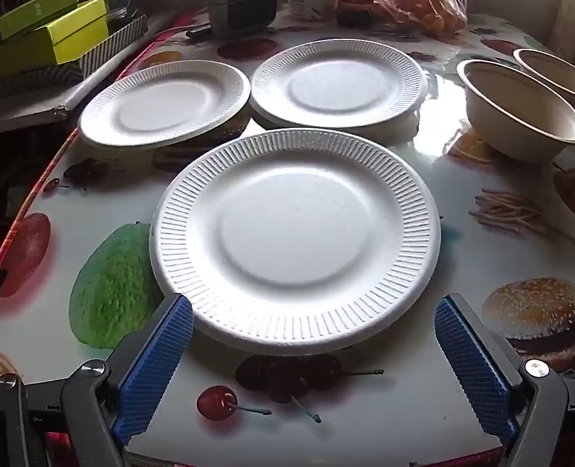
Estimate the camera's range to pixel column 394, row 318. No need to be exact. Roughly 16 centimetres from the viewpoint.
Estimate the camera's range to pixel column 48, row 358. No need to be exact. Roughly 16 centimetres from the viewpoint.
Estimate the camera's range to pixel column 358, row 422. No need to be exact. Roughly 14 centimetres from the viewpoint.
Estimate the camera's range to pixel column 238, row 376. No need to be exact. Roughly 15 centimetres from the viewpoint.
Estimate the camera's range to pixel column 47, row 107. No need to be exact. Roughly 37 centimetres from the viewpoint.
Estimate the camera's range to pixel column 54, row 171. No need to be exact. Roughly 26 centimetres from the viewpoint.
